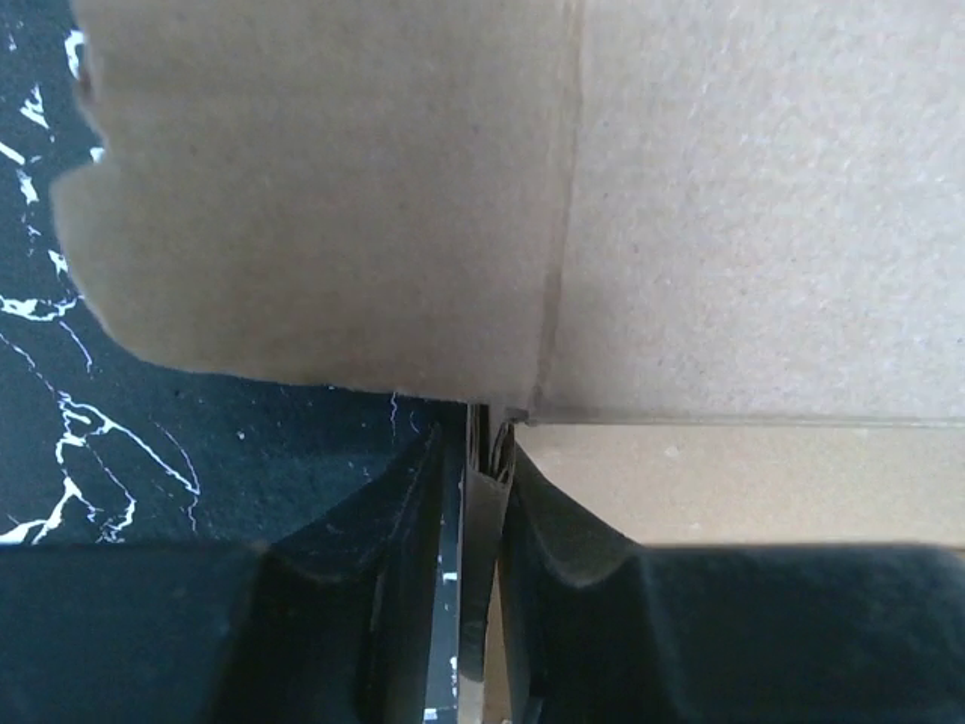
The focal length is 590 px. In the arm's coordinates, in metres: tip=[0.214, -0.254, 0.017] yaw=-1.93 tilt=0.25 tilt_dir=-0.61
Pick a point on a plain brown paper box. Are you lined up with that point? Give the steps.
Plain brown paper box: pixel (674, 214)
Going straight down, the gripper lands at: (464, 441)
Gap right in the image ~ 0.042 m
Gap up in the image ~ 0.059 m
Image right, in the arm's axes = (cos(yaw), sin(yaw)) = (cos(-1.93), sin(-1.93)) = (-0.352, -0.936)
Image up, in the arm's axes = (-sin(yaw), cos(yaw)) = (0.936, -0.352)
Move = gap right * image right + gap up * image up = 0.042 * (-0.352, -0.936) + 0.059 * (0.936, -0.352) = (0.040, -0.060) m
New position = tip + move = (0.214, -0.254) + (0.040, -0.060) = (0.254, -0.314) m
Distance to move = sqrt(0.040**2 + (-0.060)**2) = 0.072 m
Lined up (within 0.02 m)? 0.072 >= 0.02, so no
